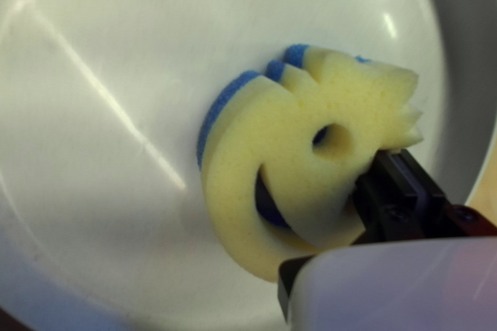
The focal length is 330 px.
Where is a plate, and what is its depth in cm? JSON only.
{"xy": [91, 206], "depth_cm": 16.0}
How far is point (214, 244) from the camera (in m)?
0.185
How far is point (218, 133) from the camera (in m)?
0.132
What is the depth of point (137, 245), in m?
0.174
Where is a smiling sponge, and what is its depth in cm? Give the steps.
Pixel: (235, 181)
Edge pixels: (231, 257), (358, 60)
Size in the image = √((358 − 231)² + (257 − 60)²) = 234 px
Real size ≈ 9.6 cm
Distance from the camera = focal length × real size ÷ size in the image = 330 × 9.6 ÷ 234 = 13.5 cm
